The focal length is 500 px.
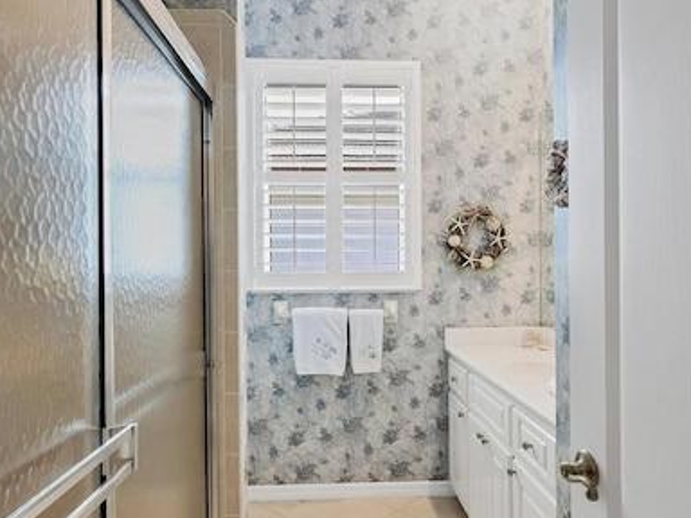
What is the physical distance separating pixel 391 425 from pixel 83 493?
7.02ft

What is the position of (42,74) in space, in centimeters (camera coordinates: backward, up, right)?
(-69, 25, -41)

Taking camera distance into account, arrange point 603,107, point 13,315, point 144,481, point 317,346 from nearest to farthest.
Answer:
point 13,315, point 603,107, point 144,481, point 317,346

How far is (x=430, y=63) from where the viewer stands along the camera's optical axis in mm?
2790

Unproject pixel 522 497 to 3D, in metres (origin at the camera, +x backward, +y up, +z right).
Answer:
(-1.61, -0.80, 0.59)

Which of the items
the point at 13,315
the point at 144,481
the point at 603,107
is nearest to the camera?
the point at 13,315

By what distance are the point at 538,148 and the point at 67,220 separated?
2.59m

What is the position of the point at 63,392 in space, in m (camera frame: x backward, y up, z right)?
(-0.72, -0.19, -0.41)

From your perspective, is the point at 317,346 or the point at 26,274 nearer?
the point at 26,274

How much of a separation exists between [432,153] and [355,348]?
1.15 m

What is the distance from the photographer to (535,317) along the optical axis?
2745 millimetres

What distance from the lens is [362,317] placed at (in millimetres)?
2648

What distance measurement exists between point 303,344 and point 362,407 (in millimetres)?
494

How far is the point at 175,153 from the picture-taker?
1.28m

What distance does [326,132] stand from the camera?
2.78 metres

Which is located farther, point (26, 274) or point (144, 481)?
point (144, 481)

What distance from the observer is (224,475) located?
1.54m

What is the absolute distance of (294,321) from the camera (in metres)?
2.64

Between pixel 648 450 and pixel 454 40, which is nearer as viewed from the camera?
pixel 648 450

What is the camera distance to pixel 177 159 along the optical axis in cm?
130

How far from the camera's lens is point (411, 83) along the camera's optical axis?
2.79 metres

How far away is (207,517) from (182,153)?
3.52 feet

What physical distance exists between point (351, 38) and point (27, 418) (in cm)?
262
